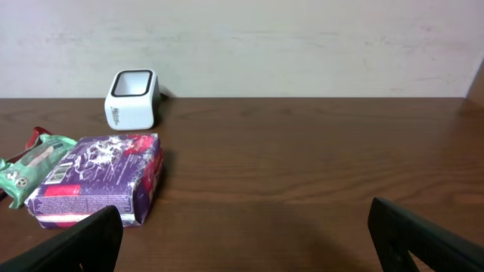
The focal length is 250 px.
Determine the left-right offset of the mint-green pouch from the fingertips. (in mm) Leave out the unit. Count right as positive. -283
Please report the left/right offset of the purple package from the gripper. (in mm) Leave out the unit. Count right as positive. -156
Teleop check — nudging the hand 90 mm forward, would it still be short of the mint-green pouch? Yes
